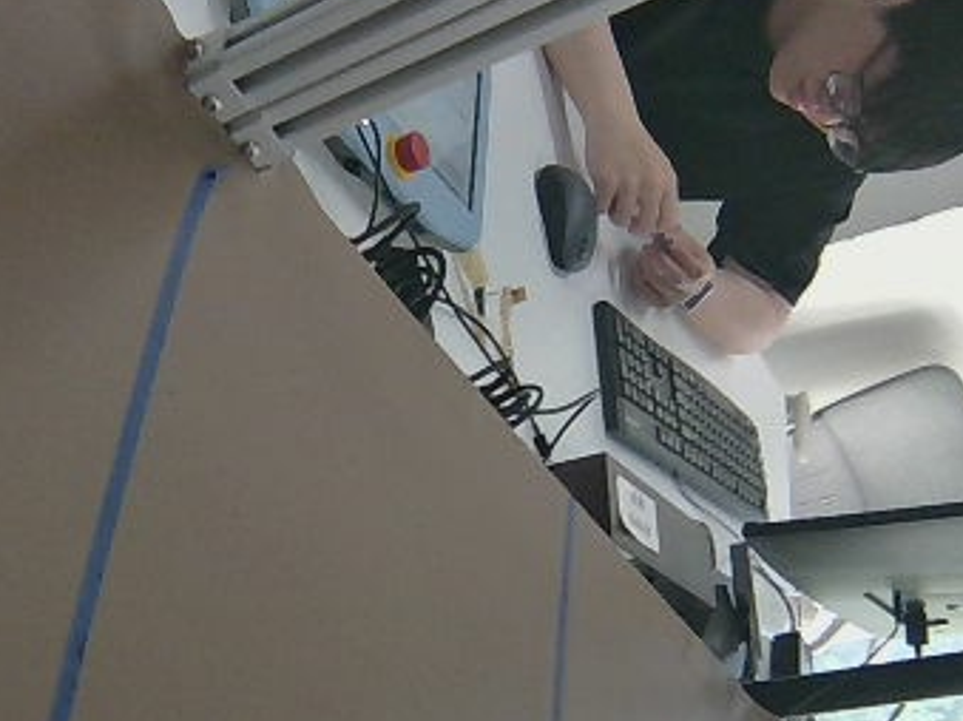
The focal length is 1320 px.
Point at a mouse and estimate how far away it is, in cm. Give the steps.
Location: (563, 194)
Endpoints: (559, 166), (580, 269)
Apparent span = sqrt((580 - 559)**2 + (269 - 166)**2) = 105 px
Actual span ~ 10.0 cm
Distance from the camera = focal length * actual span / apparent span = 1320 * 10.0 / 105 = 125.7 cm
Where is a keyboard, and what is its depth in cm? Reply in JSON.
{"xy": [666, 413], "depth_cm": 139.0}
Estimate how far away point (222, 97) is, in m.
0.645
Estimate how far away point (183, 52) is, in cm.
64.6
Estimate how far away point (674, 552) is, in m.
1.189
